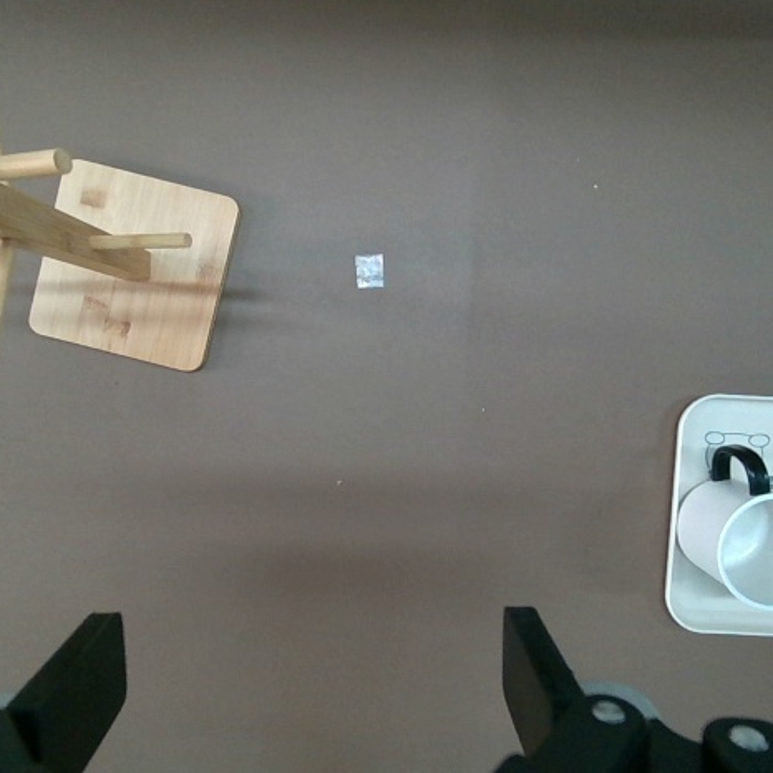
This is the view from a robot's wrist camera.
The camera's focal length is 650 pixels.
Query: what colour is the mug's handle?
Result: The mug's handle is black.
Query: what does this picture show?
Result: It's a gripper camera view of a grey-brown surface with a wooden peg stand, a small shiny square and a mug lying in a white tray.
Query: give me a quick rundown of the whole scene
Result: A wooden stand with pegs and a square base sits at the upper left of a plain grey-brown surface, and a white mug lies on its side in a white tray at the right edge. A small shiny silvery square is near the upper middle. Black gripper parts show at the bottom corners.
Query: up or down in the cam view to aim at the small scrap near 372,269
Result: Up.
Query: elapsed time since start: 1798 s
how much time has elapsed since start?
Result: 1798 s have elapsed since start.
